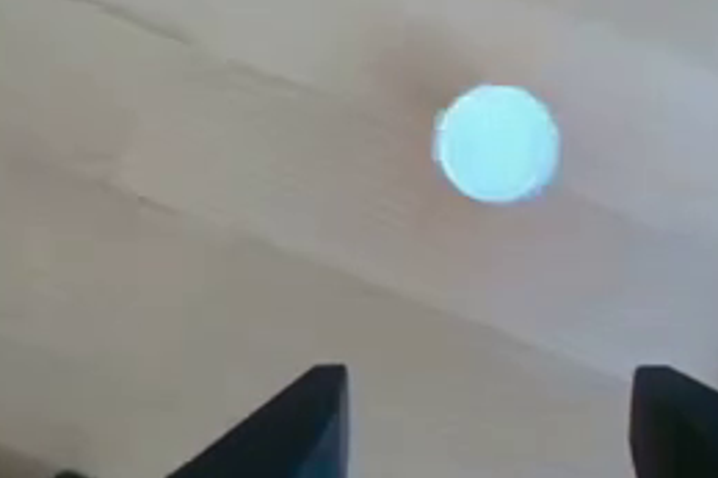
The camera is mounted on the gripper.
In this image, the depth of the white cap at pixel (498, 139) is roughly 20.4 centimetres.
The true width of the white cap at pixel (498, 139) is 2.7 centimetres.
